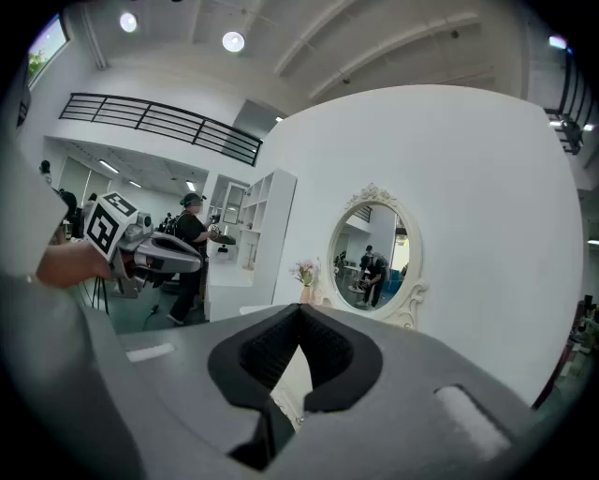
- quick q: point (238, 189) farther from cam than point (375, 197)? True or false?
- true
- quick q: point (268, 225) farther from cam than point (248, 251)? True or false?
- false
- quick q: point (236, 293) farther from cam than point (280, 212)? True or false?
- false
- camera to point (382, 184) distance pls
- Depth: 0.63 m.
